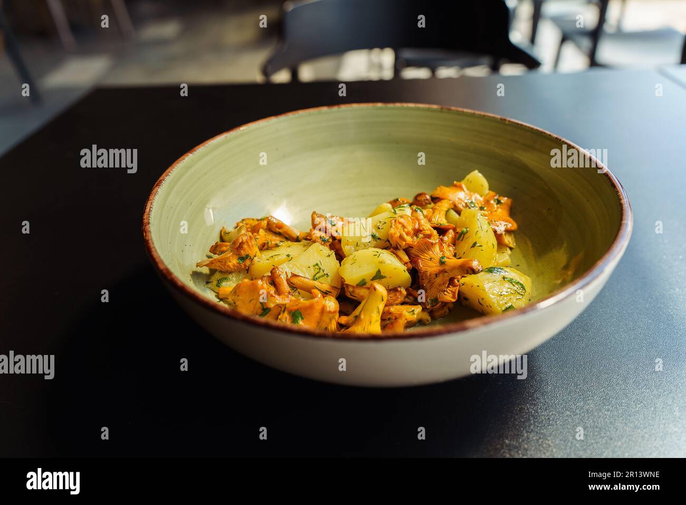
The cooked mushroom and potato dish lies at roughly 13.4 in from the camera.
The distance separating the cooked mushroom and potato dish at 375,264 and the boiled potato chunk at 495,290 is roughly 2.3 in.
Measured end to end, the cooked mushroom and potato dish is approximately 6.1 in.
